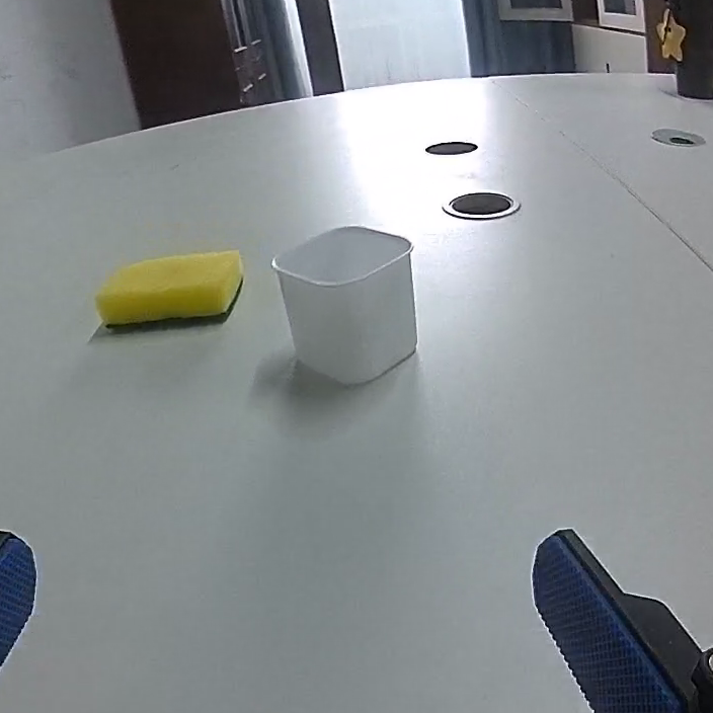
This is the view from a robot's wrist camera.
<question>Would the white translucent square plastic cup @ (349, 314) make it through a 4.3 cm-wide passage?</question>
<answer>No</answer>
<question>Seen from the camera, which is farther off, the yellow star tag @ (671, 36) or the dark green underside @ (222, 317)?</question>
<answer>yellow star tag</answer>
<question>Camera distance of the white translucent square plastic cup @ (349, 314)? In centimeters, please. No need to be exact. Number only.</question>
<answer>30</answer>
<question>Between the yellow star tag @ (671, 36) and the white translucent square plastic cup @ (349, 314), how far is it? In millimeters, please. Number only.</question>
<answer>857</answer>
